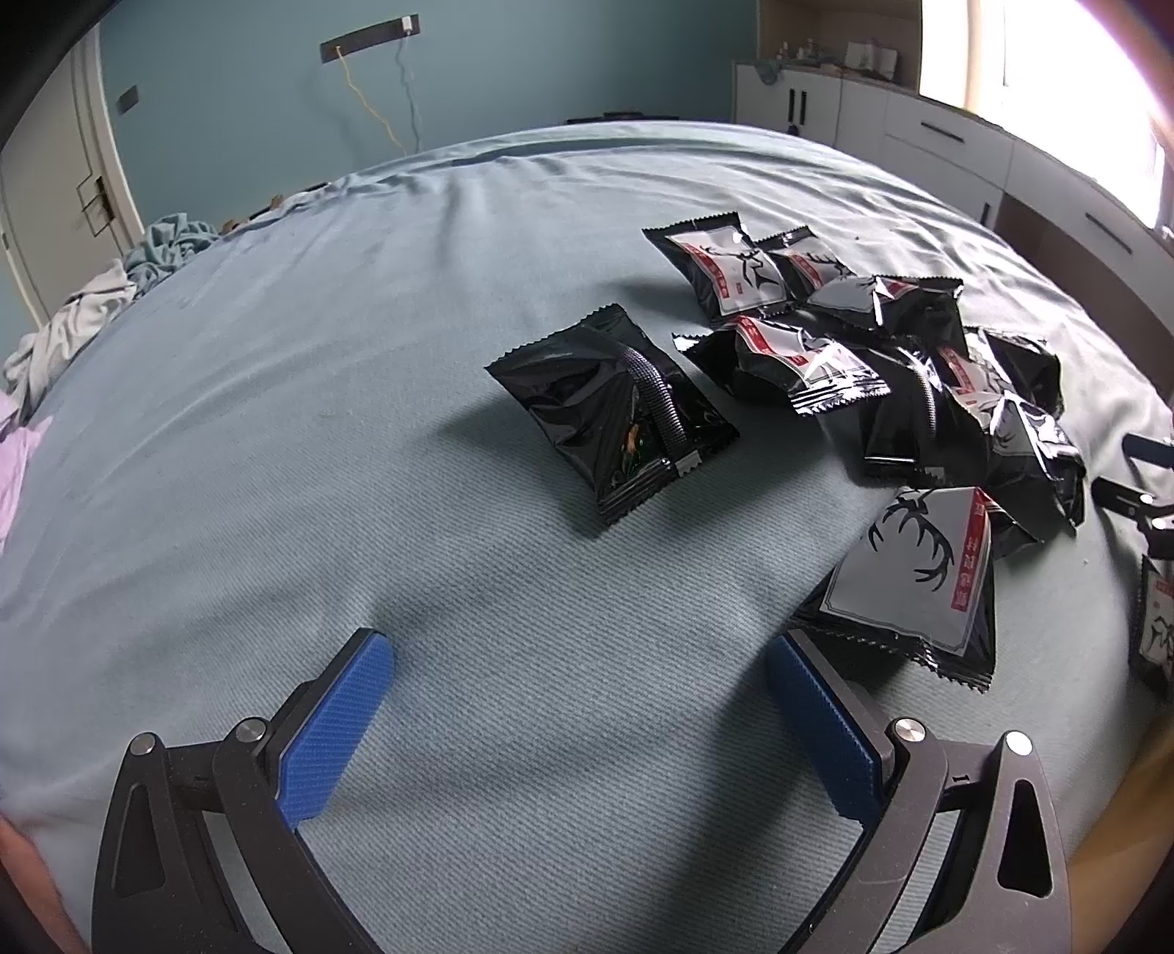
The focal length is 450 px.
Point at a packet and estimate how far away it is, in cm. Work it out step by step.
Pixel: (609, 398)
Opposite edges: (554, 446), (669, 357)
Apparent size = sqrt((669 - 554)**2 + (446 - 357)**2) = 145 px
Real size ~ 4.8 cm
Depth = focal length * real size / apparent size = 450 * 4.8 / 145 = 14.9 cm
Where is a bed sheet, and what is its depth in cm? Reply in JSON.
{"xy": [287, 455], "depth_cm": 15.6}
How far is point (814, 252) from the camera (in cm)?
20.2
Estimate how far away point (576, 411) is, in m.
0.141
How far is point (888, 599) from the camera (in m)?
0.093
